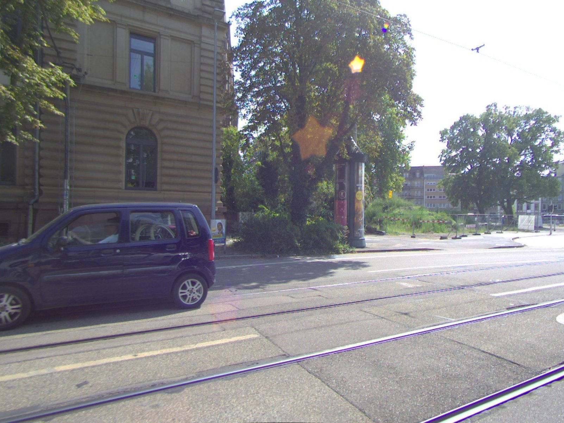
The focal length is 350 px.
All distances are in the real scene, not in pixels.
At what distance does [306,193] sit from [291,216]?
1.15m

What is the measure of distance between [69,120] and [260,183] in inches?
507

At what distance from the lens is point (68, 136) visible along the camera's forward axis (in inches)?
617

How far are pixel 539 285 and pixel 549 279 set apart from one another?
993 mm

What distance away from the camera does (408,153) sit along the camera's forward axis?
129ft

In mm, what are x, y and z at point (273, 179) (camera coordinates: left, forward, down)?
(621, 25309, -2237)

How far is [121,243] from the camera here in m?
5.05

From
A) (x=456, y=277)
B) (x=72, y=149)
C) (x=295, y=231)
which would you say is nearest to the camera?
(x=456, y=277)

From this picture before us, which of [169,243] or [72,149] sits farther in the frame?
[72,149]

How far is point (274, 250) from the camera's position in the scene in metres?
13.5

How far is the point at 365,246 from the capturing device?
15765 mm

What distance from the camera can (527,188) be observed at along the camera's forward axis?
62.4 metres

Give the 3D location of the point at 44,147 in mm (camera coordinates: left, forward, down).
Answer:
(10353, 15195, -2655)

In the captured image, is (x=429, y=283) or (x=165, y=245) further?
(x=429, y=283)

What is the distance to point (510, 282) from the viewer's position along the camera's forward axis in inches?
293

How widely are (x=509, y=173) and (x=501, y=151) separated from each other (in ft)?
29.0

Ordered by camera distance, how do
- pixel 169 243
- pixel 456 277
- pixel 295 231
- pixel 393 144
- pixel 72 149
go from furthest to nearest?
pixel 393 144 → pixel 72 149 → pixel 295 231 → pixel 456 277 → pixel 169 243

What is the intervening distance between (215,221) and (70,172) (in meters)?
12.9

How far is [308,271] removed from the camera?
8397mm

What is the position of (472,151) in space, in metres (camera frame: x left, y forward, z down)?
(-31.63, 57.52, -9.52)

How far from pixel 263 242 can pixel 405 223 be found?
35.8m

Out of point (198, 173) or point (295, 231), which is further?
point (198, 173)

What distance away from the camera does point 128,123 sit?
55.7 feet
